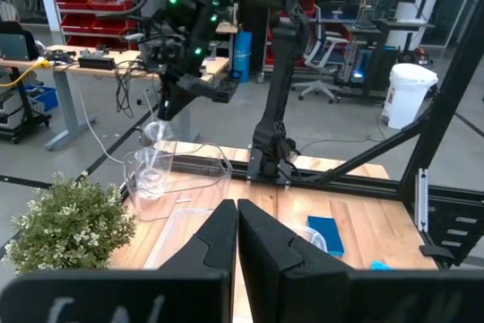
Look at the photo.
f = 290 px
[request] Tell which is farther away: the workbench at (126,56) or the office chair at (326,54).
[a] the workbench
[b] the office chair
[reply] b
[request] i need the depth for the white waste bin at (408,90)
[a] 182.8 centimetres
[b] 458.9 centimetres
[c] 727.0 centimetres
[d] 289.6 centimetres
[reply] d
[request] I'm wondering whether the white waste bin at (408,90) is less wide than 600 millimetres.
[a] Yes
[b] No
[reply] a
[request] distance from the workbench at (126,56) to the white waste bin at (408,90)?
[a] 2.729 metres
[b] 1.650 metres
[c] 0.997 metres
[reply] a
